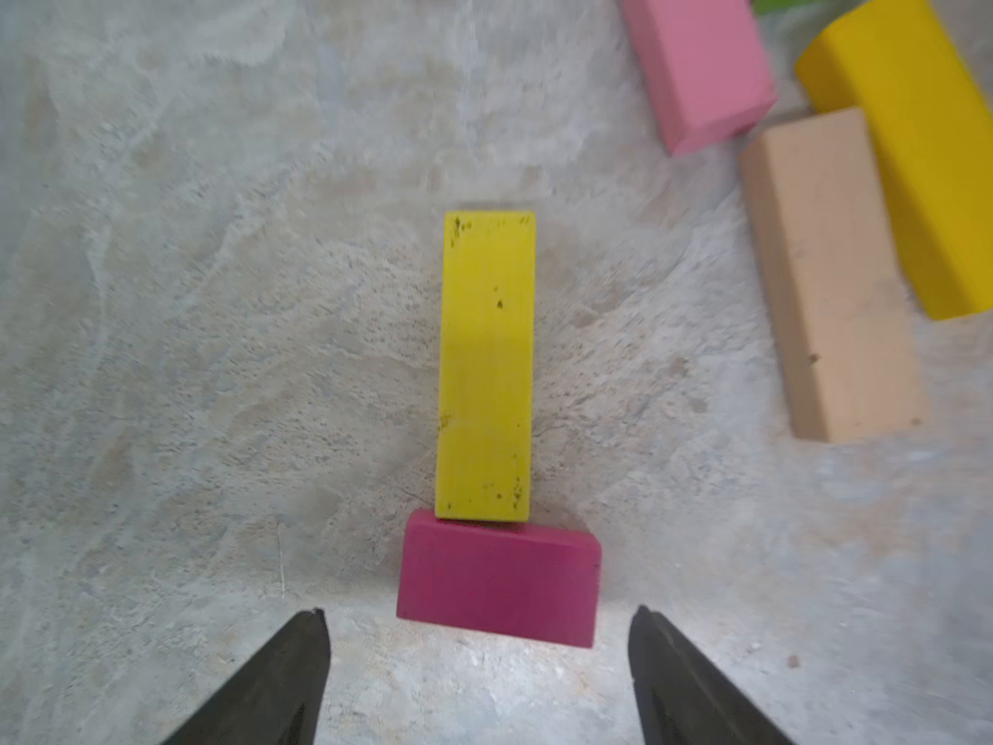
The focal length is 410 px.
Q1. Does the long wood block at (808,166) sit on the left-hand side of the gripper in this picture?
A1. nope

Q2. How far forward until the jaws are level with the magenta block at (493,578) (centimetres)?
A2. ~1.9 centimetres

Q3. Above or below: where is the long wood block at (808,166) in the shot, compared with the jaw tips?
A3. above

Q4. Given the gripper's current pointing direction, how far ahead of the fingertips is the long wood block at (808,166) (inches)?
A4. ~2.8 inches

